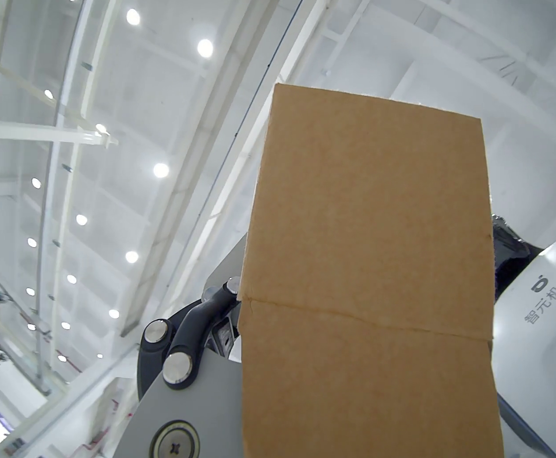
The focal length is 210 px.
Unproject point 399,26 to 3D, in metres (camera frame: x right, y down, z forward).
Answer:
(1.792, -2.965, 2.798)

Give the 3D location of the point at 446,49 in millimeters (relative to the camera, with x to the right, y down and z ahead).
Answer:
(2387, -2525, 2688)

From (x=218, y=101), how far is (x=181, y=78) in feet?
2.323

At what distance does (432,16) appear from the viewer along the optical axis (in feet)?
8.507

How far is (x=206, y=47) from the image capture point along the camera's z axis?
320.6 cm

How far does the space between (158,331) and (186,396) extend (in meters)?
0.025

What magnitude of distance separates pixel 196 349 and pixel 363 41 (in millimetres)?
4377

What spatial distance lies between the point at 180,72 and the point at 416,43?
377.3cm

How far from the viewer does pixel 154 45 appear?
3.254 m

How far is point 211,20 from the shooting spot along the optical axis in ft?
10.031

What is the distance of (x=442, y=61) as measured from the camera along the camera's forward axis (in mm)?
2767

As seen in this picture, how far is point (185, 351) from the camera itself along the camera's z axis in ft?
0.212

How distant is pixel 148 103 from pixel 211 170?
5.359 ft

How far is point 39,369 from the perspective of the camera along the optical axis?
418.8 centimetres

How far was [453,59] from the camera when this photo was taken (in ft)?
8.844

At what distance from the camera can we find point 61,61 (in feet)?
10.731

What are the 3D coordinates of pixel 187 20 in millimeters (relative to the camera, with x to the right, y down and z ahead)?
(-1521, -3474, 3091)
